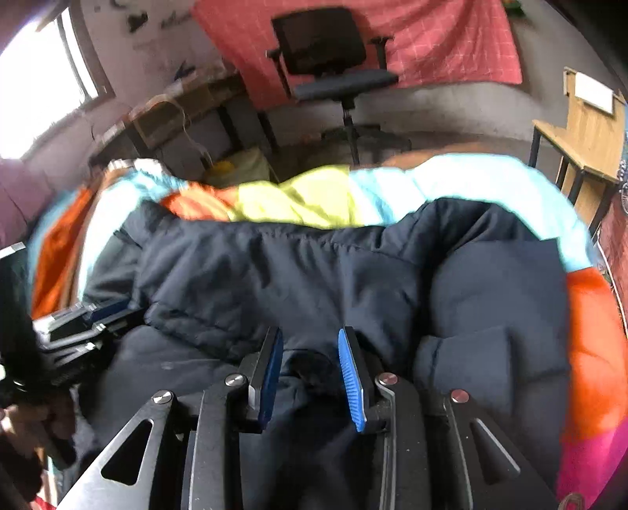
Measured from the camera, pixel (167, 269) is eighteen centimetres away.
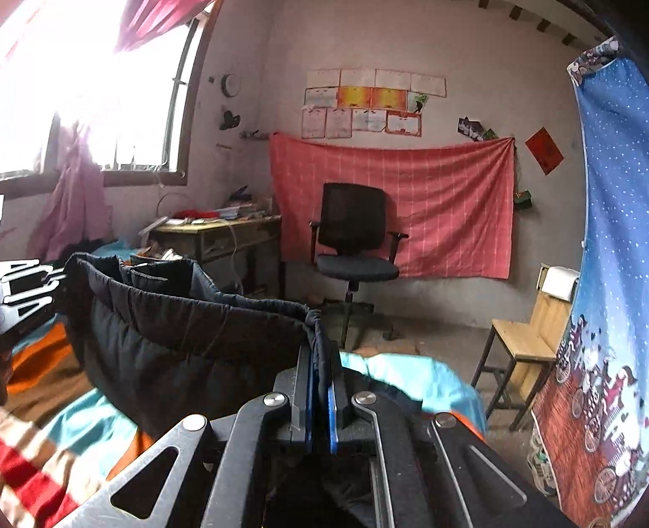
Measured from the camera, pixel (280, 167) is one hundred eighty-eight centimetres away.
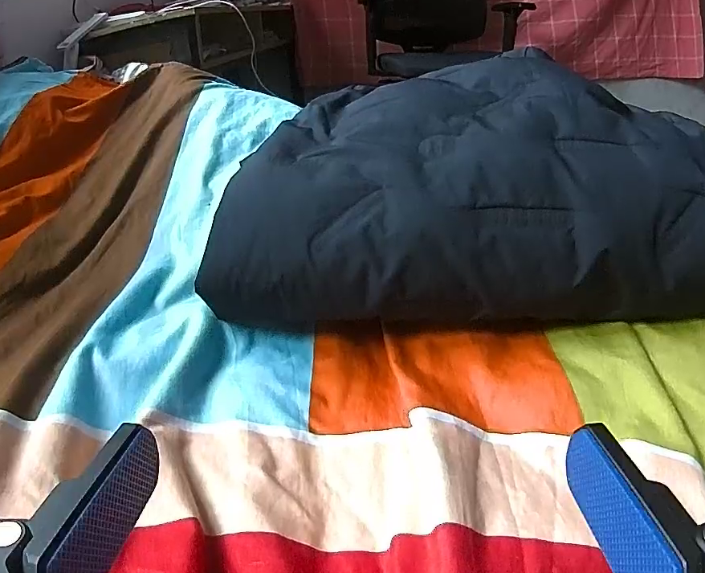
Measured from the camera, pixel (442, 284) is thirty-one centimetres away.
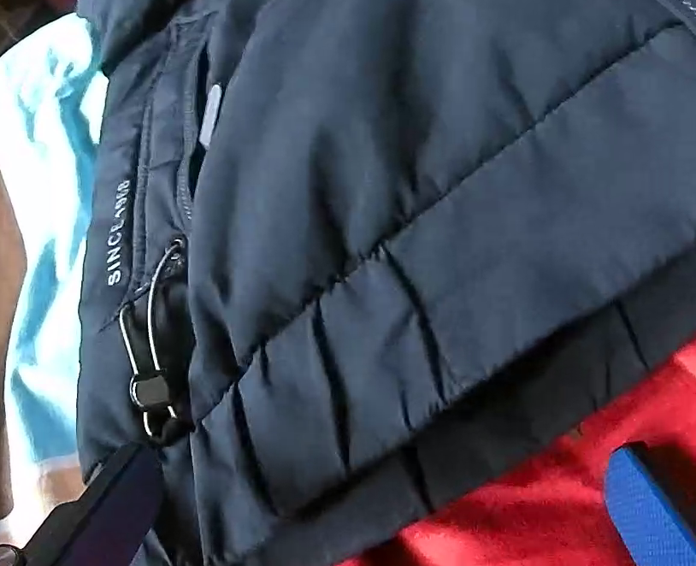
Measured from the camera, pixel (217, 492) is eleven centimetres away.
